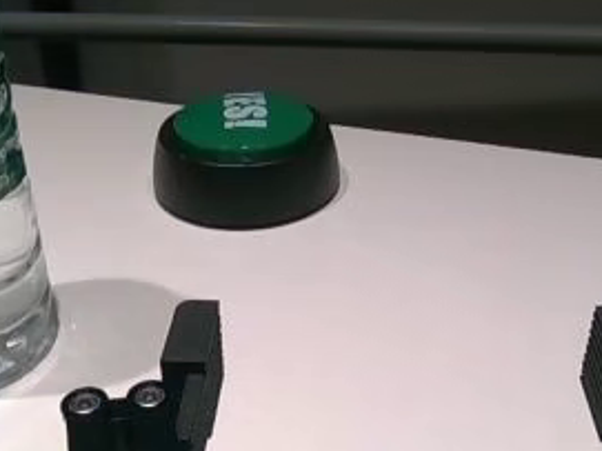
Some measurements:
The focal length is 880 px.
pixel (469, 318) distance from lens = 32 cm
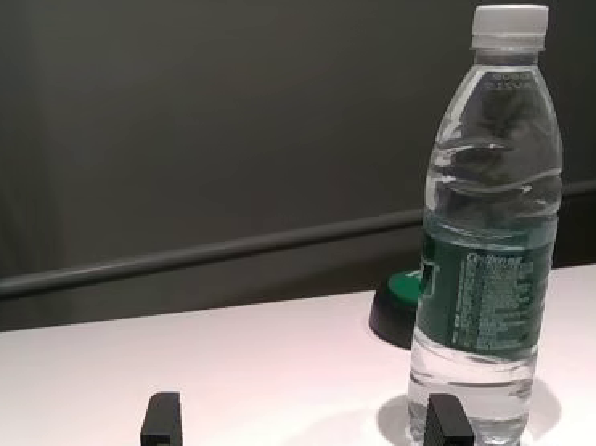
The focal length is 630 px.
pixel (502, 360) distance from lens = 30 cm
